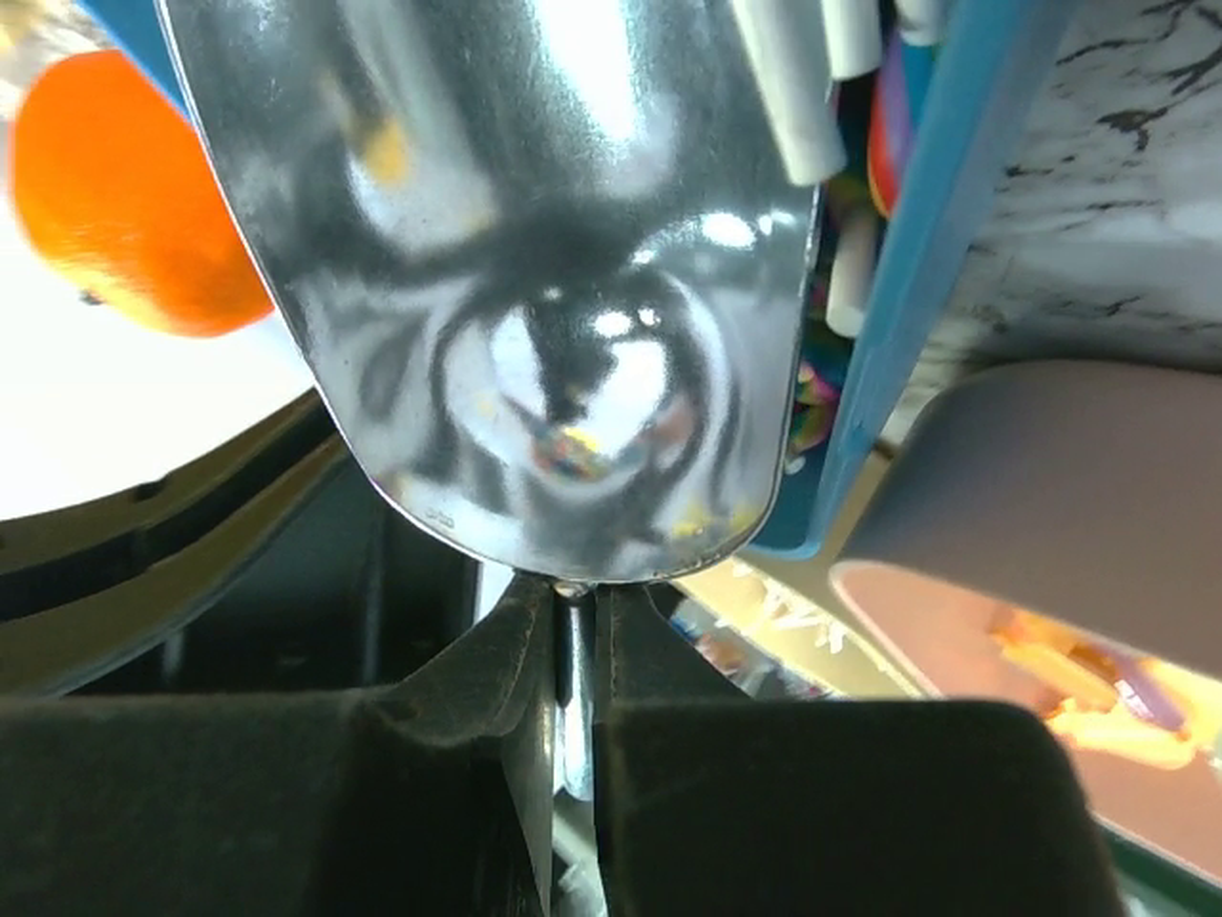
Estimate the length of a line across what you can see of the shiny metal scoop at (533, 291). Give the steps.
Real size ≈ 5.8 cm
Edge pixels: (272, 291), (800, 291)
Size in the image = 800 − 272 = 528 px
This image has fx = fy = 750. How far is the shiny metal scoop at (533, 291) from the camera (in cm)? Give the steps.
Depth = focal length × real size / size in the image = 750 × 5.8 / 528 = 8.2 cm
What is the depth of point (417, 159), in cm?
7.4
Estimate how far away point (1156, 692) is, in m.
0.194
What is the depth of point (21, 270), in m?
0.536
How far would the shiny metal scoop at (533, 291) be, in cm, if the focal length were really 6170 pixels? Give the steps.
Depth = focal length × real size / size in the image = 6170 × 5.8 / 528 = 67.8 cm
